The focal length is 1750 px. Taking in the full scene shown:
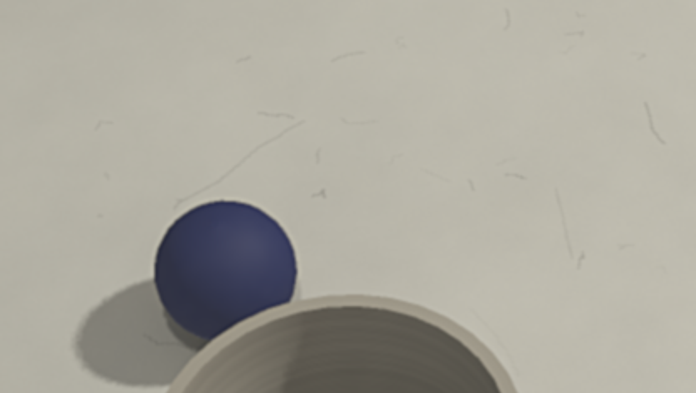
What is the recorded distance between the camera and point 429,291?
490 millimetres

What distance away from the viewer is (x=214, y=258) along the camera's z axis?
1.504ft

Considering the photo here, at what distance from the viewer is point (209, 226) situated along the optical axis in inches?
18.22

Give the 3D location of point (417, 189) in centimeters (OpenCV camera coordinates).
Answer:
(2.0, -0.2, 51.6)

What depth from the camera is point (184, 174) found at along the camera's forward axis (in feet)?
1.737

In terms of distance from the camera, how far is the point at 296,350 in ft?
1.182

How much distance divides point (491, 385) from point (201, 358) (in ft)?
0.188

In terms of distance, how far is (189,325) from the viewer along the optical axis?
46.8 cm

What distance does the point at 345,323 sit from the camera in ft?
1.170

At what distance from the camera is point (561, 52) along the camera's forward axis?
54.9cm

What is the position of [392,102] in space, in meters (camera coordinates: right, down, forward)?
(0.014, -0.029, 0.541)

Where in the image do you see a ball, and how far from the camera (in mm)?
[223, 266], 458 mm
